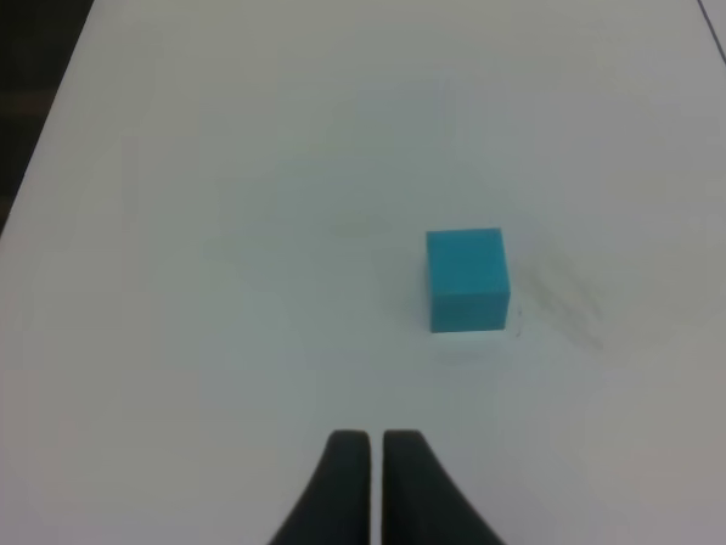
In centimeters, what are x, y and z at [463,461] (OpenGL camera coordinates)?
(4.7, -8.8, -34.5)

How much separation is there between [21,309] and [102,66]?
0.213 m

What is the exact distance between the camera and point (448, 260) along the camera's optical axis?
0.370 metres

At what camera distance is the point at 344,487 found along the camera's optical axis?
0.099 metres

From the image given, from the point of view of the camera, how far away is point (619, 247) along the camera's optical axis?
1.365 feet

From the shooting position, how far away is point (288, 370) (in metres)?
0.381

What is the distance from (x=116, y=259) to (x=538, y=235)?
246 mm

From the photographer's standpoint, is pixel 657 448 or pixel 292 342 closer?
pixel 657 448

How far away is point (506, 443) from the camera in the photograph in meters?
0.349

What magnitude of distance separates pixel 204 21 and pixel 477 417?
1.244 feet

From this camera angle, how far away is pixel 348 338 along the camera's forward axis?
0.390 m

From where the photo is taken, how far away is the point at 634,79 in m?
0.499

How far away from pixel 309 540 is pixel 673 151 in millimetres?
435

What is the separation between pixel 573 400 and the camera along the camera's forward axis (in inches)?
14.18

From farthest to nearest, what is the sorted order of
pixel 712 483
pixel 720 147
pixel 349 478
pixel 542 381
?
pixel 720 147 > pixel 542 381 > pixel 712 483 > pixel 349 478

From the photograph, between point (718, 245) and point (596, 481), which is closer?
point (596, 481)

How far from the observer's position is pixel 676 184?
0.442m

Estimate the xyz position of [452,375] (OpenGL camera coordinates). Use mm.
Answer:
(46, -52, -373)

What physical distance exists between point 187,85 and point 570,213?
0.280 m

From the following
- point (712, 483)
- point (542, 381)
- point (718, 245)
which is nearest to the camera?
point (712, 483)

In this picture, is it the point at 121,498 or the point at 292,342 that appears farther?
the point at 292,342

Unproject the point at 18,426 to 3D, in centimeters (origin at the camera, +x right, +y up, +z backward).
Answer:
(-17.3, -7.7, -37.3)

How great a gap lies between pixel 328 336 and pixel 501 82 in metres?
0.229
